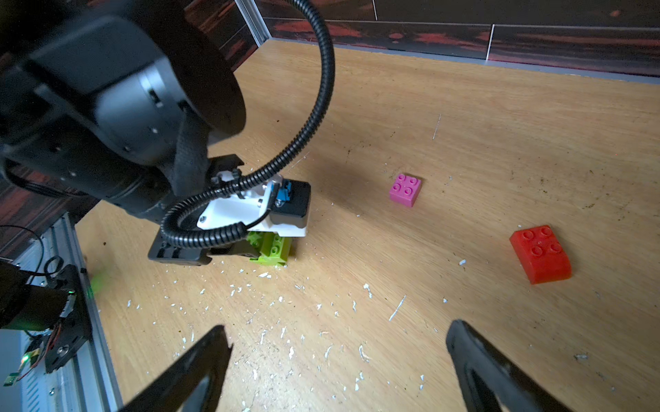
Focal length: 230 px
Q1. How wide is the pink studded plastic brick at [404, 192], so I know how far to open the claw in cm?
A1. approx. 3.2 cm

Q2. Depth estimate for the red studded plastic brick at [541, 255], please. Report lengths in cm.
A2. approx. 22.1 cm

